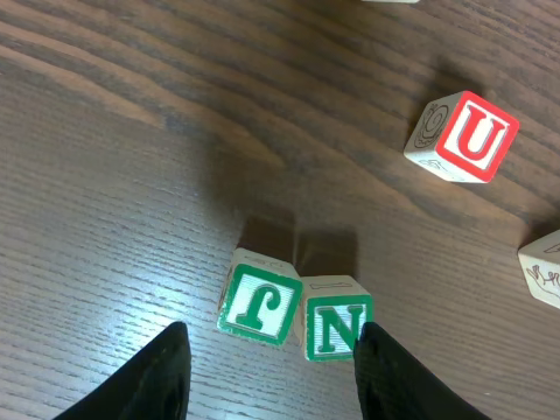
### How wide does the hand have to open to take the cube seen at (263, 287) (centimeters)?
3.1

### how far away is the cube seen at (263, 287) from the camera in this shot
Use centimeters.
15.7

